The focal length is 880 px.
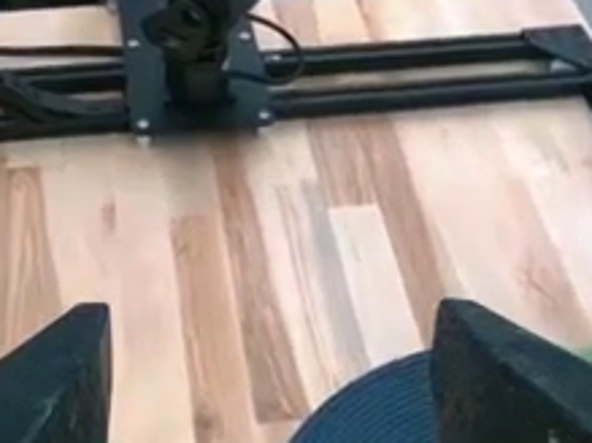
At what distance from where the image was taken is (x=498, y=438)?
91 millimetres

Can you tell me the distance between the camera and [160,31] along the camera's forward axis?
0.713 m

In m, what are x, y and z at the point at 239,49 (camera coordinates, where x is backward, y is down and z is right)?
(-0.821, -0.161, -0.055)

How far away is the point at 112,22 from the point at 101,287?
12.22 inches

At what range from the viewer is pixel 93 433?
90mm

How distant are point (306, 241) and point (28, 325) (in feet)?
0.753

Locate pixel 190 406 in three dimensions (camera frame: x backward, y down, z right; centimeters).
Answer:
(-62.0, 13.0, -7.6)

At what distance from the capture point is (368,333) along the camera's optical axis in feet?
2.209

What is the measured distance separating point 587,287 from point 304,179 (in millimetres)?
240

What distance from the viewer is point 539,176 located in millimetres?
792

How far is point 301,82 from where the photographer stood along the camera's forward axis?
0.835 metres

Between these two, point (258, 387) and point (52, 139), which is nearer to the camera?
point (258, 387)

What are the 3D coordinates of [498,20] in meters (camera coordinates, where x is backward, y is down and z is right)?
(-0.923, -0.206, 0.202)

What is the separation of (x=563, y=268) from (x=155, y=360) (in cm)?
33.1

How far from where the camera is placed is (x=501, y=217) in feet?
2.488

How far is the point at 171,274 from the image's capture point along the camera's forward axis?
2.257ft

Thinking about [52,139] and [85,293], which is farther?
[52,139]

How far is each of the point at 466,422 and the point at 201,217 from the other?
63.5 centimetres

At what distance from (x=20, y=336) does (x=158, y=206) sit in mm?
160

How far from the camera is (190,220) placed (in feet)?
2.372
